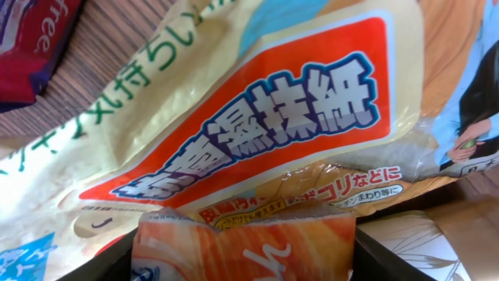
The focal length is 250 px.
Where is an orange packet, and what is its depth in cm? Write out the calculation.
Location: (249, 246)
Edges: (134, 241), (353, 241)
Size in pixels = 353 - 134 = 219 px
Actual size ≈ 6.3 cm
Depth = focal length · actual size / size in pixels = 250 · 6.3 / 219 = 7.2 cm
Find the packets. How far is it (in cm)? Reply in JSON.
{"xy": [257, 117], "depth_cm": 7.4}
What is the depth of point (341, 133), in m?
0.078
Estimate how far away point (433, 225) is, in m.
0.095
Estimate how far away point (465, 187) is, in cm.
11.9
